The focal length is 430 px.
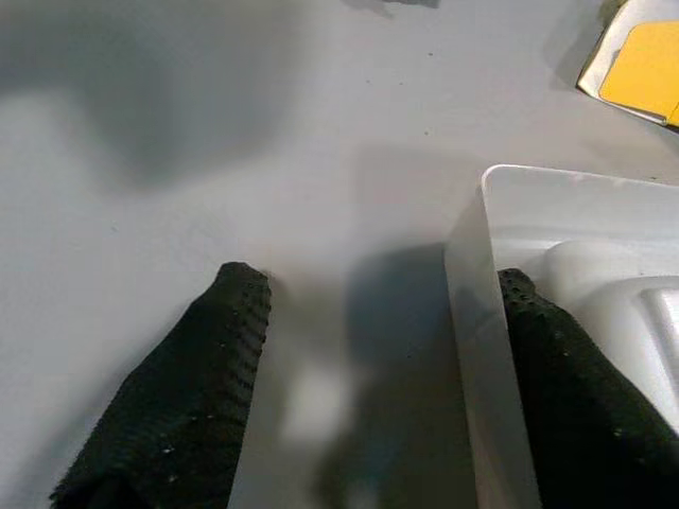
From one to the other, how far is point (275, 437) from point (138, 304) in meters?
0.04

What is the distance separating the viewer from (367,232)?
0.367 ft

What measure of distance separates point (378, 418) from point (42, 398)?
0.07m

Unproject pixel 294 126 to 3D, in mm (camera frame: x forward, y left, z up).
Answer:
(123, 13, 35)

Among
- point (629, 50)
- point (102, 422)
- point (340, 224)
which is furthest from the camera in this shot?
point (629, 50)

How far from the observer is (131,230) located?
0.334ft

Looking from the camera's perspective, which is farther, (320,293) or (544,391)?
(320,293)

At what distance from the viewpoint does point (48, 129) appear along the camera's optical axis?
11.0 cm

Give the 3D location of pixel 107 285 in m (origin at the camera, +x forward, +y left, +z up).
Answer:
(0.095, 0.051, -0.008)

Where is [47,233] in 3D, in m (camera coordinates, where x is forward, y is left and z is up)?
(0.098, 0.067, 0.003)

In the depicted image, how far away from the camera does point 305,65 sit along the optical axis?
0.14m

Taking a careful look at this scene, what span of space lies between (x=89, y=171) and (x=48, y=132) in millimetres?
16

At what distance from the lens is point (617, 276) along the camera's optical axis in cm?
10.8

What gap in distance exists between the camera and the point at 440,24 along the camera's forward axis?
0.16 m

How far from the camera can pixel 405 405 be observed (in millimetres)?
94

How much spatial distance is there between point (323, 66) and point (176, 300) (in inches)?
3.38

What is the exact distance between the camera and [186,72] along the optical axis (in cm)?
12.6

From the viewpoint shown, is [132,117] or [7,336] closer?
[7,336]

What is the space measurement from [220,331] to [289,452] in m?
0.03

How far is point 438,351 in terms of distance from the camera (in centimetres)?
10.0

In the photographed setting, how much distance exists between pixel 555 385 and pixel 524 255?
5.6 cm

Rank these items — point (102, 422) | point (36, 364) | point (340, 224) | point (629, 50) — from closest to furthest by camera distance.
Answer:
point (102, 422), point (36, 364), point (340, 224), point (629, 50)
